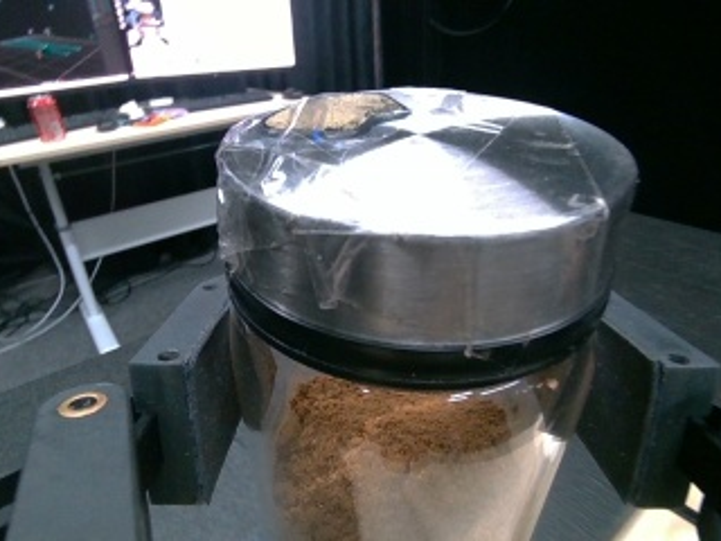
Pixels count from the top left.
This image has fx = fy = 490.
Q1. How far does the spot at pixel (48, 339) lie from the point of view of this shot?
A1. 1619 millimetres

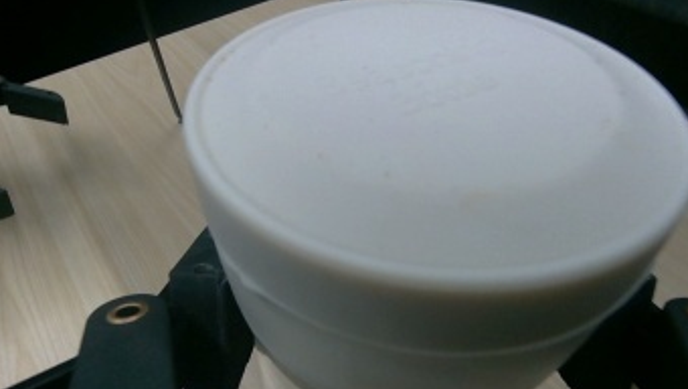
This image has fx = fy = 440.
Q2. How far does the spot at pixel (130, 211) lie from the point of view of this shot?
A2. 430 millimetres

